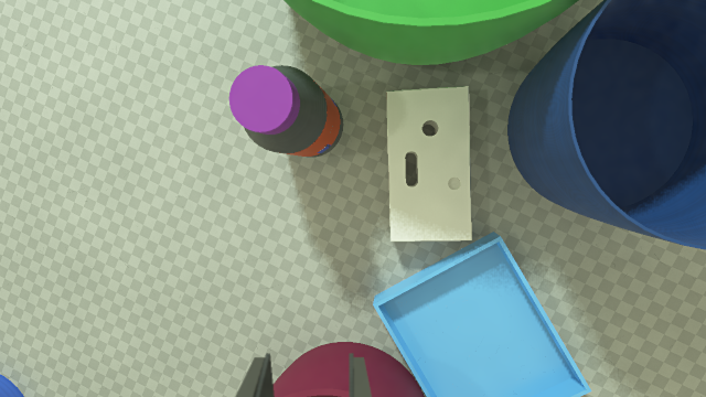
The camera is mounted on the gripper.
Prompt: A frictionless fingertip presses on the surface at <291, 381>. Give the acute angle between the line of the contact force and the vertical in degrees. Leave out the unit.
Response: 89

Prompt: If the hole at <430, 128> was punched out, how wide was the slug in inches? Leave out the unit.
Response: 0.4

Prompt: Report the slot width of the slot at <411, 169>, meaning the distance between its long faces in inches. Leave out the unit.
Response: 0.3

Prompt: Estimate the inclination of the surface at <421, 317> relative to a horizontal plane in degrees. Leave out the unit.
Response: 0

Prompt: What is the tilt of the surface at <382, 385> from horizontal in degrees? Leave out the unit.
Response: 89

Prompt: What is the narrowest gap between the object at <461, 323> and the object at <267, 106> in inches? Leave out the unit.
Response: 4.1

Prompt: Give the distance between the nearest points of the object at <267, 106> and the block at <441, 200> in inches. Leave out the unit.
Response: 1.2

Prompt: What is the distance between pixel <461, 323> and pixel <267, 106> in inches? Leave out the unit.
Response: 7.7

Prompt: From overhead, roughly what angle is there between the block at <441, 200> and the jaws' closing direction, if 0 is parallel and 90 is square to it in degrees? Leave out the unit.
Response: 88

